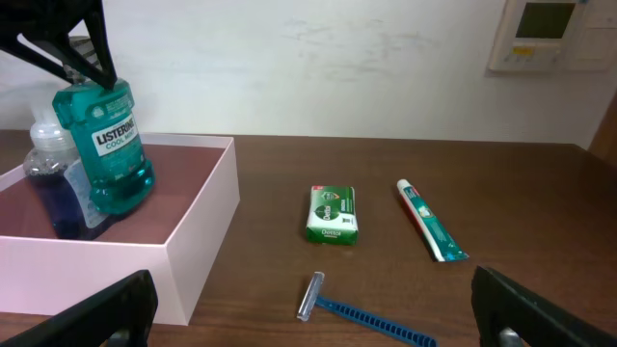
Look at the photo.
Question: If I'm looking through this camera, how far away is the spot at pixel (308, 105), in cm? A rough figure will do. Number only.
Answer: 60

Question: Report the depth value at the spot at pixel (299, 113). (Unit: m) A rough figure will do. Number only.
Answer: 0.61

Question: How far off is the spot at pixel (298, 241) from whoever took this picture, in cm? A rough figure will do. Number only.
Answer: 36

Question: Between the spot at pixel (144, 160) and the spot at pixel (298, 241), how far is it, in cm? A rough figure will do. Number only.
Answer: 20

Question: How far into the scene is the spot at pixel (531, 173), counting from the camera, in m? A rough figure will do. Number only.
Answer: 0.52

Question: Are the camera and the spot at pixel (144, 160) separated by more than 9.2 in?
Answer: yes

